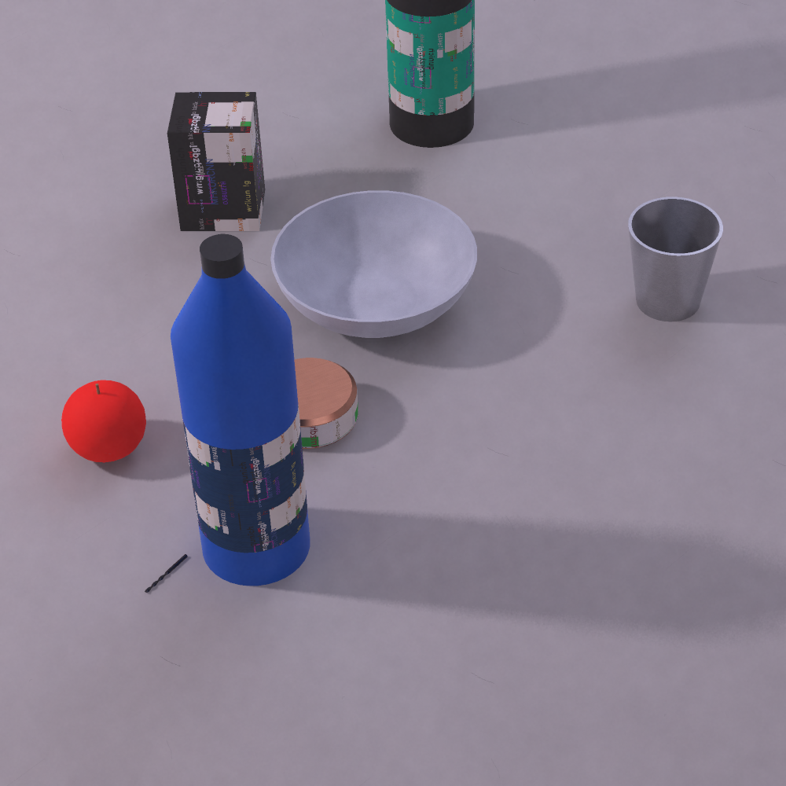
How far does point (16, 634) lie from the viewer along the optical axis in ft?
4.715

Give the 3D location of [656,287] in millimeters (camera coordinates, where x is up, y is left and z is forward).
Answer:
(95, -236, 1650)

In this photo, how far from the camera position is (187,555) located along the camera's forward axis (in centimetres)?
149.2

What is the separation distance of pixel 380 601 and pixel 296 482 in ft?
0.391

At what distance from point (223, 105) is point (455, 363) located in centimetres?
34.0

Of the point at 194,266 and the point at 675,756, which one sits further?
the point at 194,266

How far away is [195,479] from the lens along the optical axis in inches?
55.61

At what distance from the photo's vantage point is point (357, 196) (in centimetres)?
173.9

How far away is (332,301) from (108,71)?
1.538 ft

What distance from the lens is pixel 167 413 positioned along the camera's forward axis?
5.287 feet

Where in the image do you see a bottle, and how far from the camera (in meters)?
[241, 421], 1.340 meters

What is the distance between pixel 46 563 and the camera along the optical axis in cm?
148.9

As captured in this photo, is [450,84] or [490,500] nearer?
[490,500]

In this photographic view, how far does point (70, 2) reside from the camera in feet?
6.902

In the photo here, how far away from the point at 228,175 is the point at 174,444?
0.300 m

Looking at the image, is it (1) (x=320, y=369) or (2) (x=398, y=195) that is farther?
(2) (x=398, y=195)

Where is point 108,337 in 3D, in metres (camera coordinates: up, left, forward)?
(0.051, 0.261, 1.686)

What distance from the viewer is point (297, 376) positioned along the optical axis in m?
1.590
